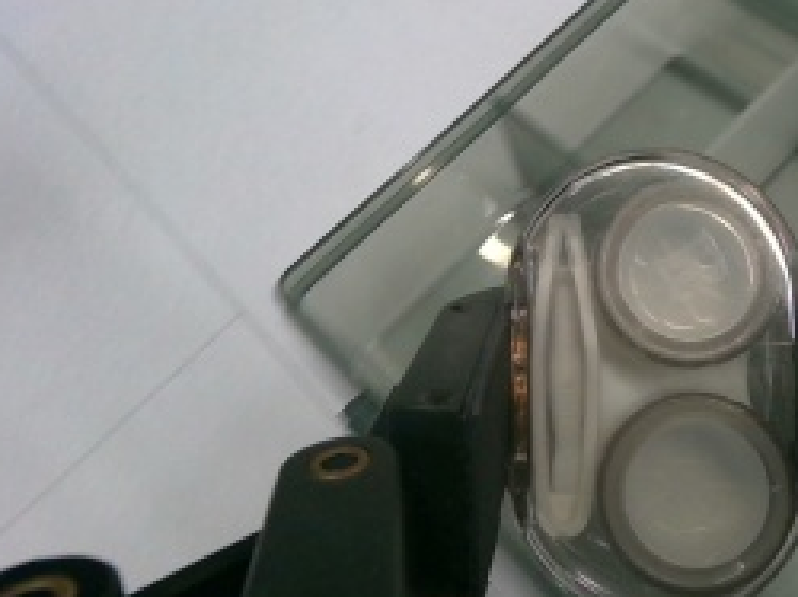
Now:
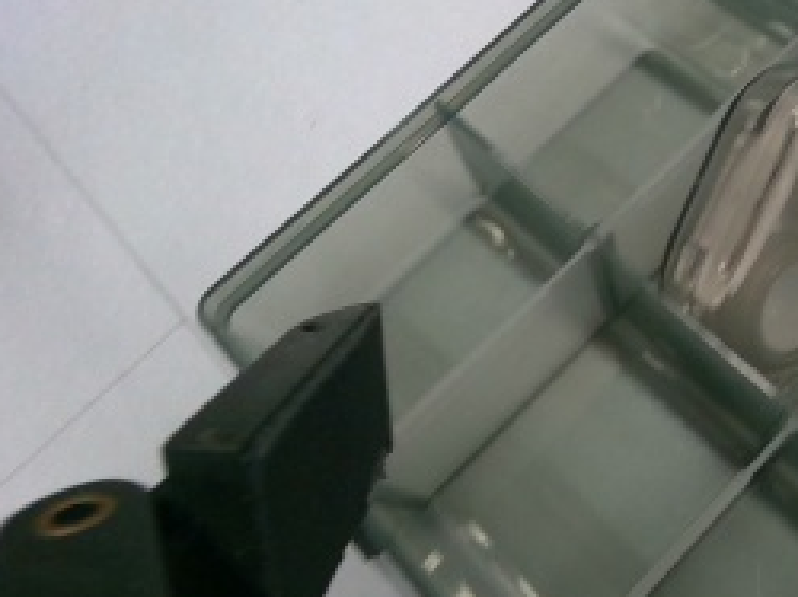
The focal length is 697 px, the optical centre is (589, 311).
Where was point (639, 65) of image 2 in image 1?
[669, 69]
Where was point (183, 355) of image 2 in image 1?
[241, 347]
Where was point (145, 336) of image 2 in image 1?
[204, 329]
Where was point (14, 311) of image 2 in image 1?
[76, 308]
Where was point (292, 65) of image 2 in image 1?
[337, 74]
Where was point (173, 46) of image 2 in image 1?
[223, 59]
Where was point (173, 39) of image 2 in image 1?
[222, 53]
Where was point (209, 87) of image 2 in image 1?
[258, 96]
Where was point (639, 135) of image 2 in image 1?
[672, 132]
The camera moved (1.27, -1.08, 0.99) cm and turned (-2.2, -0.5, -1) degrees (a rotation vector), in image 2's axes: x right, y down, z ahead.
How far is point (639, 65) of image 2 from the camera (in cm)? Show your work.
Match in image 1: (669, 69)
Lens distortion: small
With the camera's turn undone = (669, 69) rotated by (2.2, 0.5, 1) degrees = (681, 40)
Disparity in x = 681 - 639 = 42 px
Pixels from centre = 681 - 589 = 92 px
Depth = (focal length * move right - pixels from centre * move ahead) / disparity = (697 * 1.27 - 92 * 0.99) / 42 = (885.19 - 91.08) / 42 = 794.11 / 42 = 18.9 cm
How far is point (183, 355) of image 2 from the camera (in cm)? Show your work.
Match in image 1: (241, 347)
Lens distortion: small
With the camera's turn undone = (241, 347) rotated by (2.2, 0.5, 1) degrees = (249, 314)
Disparity in x = 249 - 183 = 66 px
Pixels from centre = 249 - 589 = -340 px
Depth = (focal length * move right - pixels from centre * move ahead) / disparity = (697 * 1.27 - (-340) * 0.99) / 66 = (885.19 - (-336.6)) / 66 = 1221.79 / 66 = 18.5 cm
